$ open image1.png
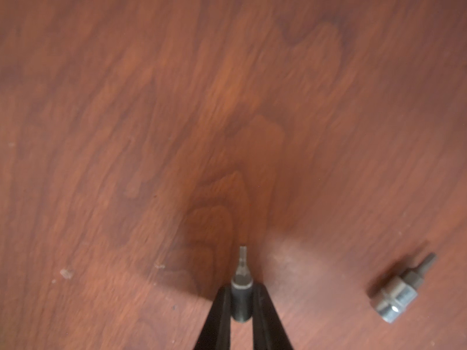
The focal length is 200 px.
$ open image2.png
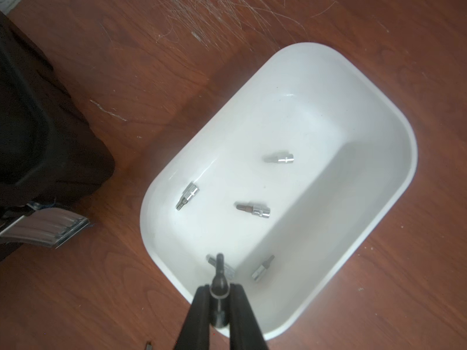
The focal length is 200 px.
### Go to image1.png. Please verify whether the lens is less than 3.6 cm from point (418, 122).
Nope.

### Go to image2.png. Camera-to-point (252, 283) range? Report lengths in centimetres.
22.5 cm.

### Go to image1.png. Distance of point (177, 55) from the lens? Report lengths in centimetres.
7.0 cm.

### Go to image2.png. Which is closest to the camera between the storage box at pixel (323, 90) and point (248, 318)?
Point (248, 318).

